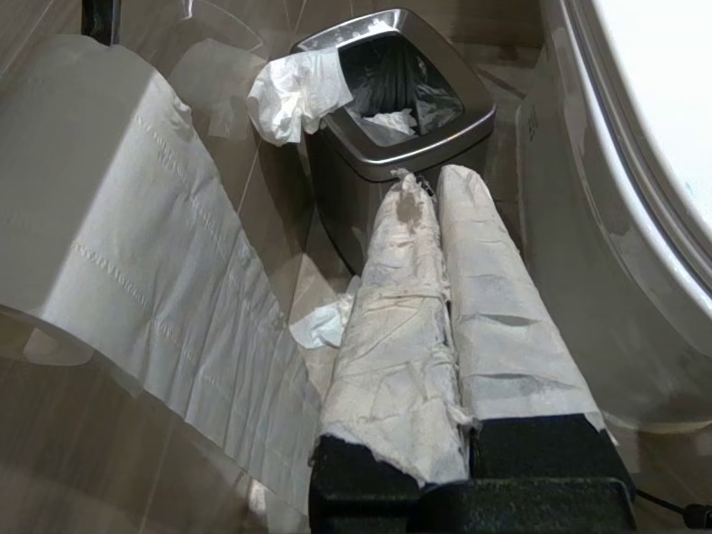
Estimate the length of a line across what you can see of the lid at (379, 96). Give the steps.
Physical span ≈ 18.0 cm
Edges: (326, 116), (468, 65)
Span in the image = √((468 - 326)² + (116 - 65)²) = 151 px
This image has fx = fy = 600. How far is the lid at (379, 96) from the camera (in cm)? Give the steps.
Distance from the camera = focal length · physical span / span in the image = 600 · 18.0 / 151 = 71.5 cm
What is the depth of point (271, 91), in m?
0.65
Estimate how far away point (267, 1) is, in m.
0.67
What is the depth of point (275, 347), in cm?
39.1
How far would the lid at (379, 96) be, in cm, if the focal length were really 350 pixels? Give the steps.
Distance from the camera = focal length · physical span / span in the image = 350 · 18.0 / 151 = 41.7 cm
